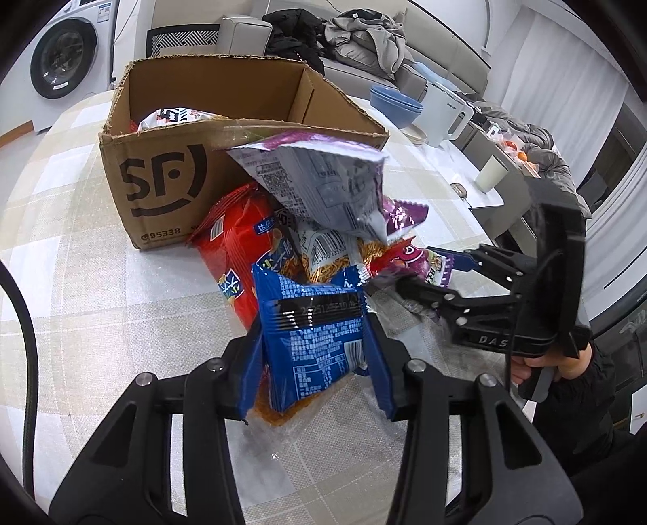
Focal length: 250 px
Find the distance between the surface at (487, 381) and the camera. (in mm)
62 mm or so.
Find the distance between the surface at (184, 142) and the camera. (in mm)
134 mm or so.
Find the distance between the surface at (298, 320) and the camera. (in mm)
112 mm or so.
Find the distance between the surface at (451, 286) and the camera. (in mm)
313 mm or so.
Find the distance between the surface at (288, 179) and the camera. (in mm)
133 mm or so.
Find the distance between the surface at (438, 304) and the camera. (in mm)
176 mm or so.
